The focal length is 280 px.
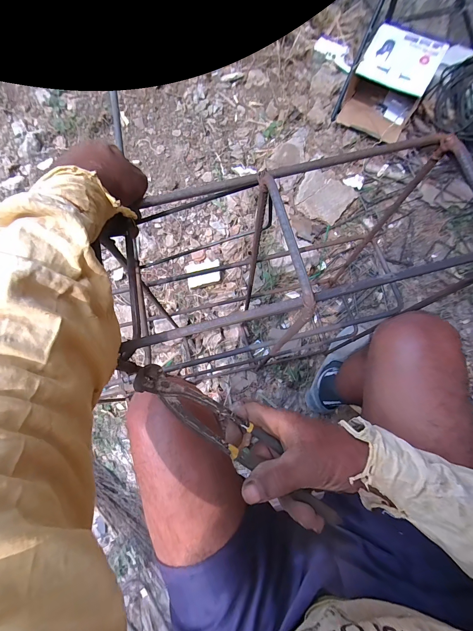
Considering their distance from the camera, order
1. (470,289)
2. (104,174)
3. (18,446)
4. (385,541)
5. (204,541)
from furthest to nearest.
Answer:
(470,289) → (385,541) → (204,541) → (104,174) → (18,446)

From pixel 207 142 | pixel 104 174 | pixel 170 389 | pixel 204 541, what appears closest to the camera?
pixel 104 174

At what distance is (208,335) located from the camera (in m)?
0.807

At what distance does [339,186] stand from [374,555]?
2.927 feet

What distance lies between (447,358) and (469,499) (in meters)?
0.145

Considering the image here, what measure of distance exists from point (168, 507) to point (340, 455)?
19.2 cm

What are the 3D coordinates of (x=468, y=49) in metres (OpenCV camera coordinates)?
(0.798, -0.914, 0.967)

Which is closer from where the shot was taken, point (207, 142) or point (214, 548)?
point (214, 548)

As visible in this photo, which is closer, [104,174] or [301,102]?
[104,174]

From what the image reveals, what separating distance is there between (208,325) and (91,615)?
17.1cm

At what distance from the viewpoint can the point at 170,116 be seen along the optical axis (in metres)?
0.966

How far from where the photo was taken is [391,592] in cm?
30.5

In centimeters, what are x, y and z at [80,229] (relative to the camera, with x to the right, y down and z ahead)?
(-9.7, -5.4, 17.5)

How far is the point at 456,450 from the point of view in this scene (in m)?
0.305

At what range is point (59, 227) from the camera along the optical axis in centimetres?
17.4

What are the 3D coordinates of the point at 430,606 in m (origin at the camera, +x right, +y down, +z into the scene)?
(0.202, 0.303, 0.293)

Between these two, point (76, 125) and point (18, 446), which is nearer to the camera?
point (18, 446)

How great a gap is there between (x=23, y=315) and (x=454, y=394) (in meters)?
0.398

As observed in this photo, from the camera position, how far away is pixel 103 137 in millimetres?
959

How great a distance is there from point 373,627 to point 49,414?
0.291 metres

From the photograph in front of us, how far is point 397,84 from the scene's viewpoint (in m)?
0.851

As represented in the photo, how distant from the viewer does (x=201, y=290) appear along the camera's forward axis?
85.2cm

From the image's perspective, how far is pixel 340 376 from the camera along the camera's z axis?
19.98 inches
